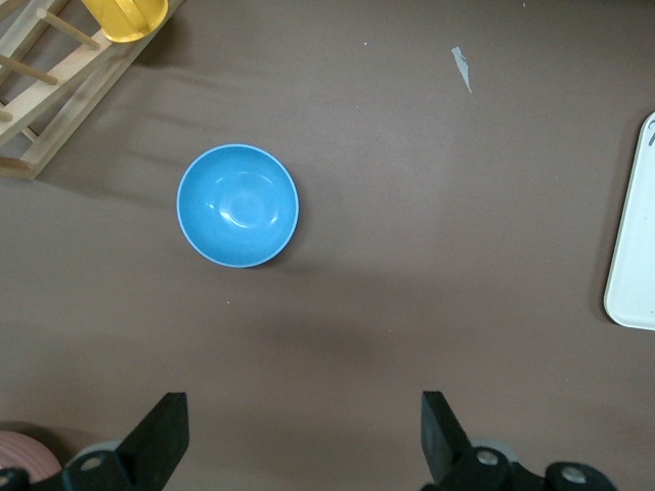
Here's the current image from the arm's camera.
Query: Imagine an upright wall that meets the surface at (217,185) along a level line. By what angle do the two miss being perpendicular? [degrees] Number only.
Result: 34
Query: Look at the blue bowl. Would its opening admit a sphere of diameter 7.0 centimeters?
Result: yes
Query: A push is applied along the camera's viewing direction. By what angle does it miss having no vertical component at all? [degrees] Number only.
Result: 84
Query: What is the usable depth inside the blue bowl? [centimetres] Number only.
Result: 3.9
